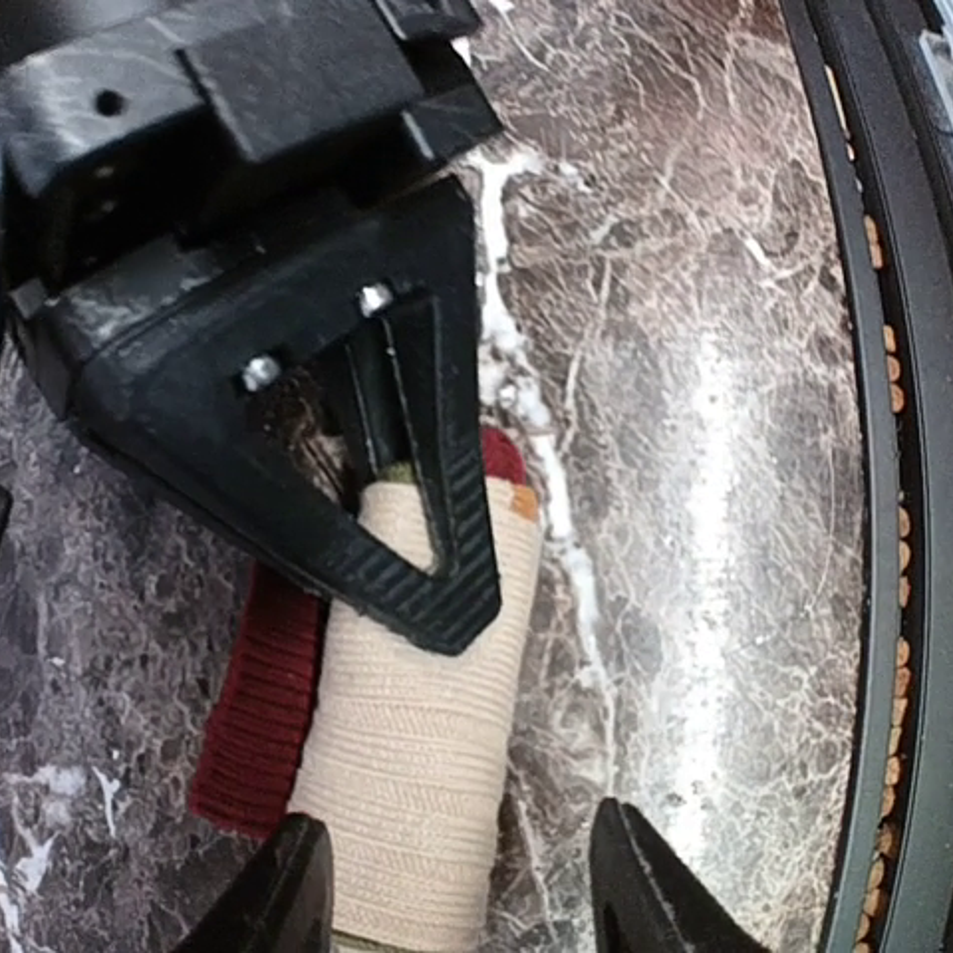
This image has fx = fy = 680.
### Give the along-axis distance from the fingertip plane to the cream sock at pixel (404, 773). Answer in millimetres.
Around 17 millimetres.

